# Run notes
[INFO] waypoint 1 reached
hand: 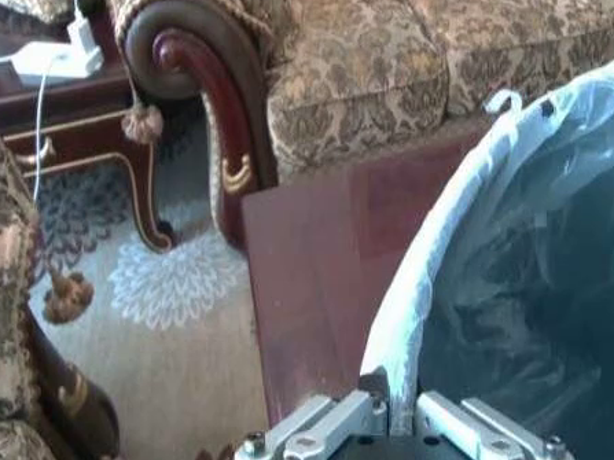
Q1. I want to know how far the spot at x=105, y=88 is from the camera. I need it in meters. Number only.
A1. 1.23

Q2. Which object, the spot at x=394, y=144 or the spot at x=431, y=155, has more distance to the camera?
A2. spot at x=394, y=144

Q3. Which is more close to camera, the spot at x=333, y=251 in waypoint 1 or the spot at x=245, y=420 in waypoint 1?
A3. spot at x=333, y=251 in waypoint 1

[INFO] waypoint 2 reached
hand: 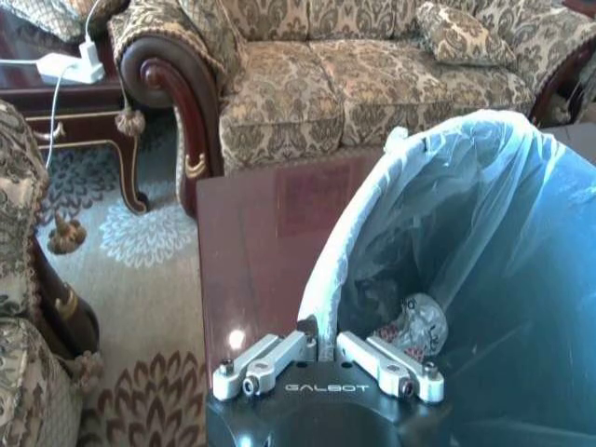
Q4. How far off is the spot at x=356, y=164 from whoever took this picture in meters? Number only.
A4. 0.92

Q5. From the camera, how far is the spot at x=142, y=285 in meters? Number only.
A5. 1.22

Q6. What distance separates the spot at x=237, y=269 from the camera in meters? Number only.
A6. 0.68

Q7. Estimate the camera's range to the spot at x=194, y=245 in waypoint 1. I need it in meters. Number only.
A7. 1.52

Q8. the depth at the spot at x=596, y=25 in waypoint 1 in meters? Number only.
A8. 1.26

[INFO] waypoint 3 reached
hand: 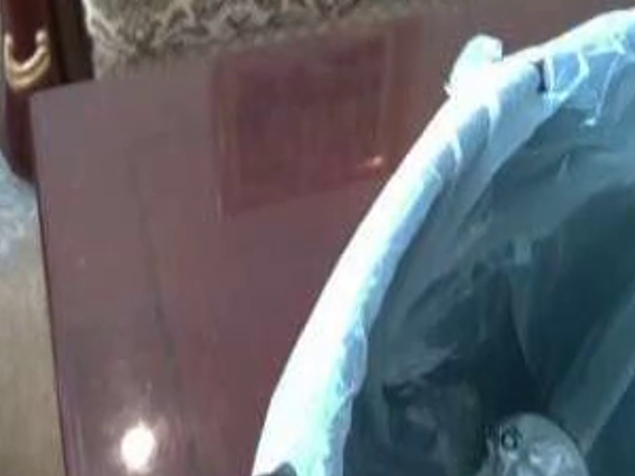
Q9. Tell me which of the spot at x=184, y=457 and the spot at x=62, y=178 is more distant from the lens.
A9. spot at x=62, y=178

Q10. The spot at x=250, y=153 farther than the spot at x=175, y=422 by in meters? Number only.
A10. 0.18

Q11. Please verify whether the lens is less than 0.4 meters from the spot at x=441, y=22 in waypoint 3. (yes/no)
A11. no

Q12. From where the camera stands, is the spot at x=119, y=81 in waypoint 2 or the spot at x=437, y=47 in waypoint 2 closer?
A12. spot at x=119, y=81 in waypoint 2

